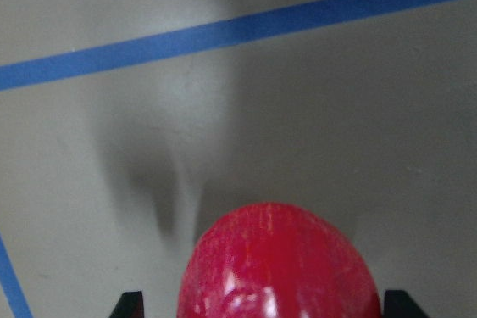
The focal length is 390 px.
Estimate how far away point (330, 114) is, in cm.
16.5
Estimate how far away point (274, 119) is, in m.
0.166
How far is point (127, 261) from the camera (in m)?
0.188
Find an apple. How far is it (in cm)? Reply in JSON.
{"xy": [279, 280], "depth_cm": 13.0}
